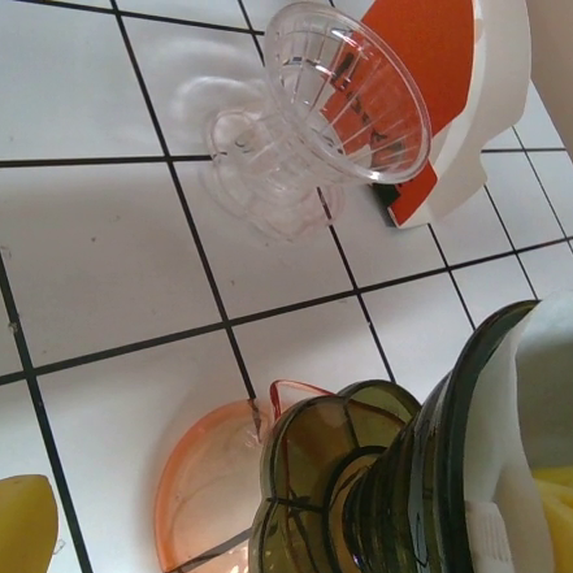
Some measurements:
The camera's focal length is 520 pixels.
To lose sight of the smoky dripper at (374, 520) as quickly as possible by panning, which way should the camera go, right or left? Left.
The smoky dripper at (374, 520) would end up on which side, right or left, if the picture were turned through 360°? Right.
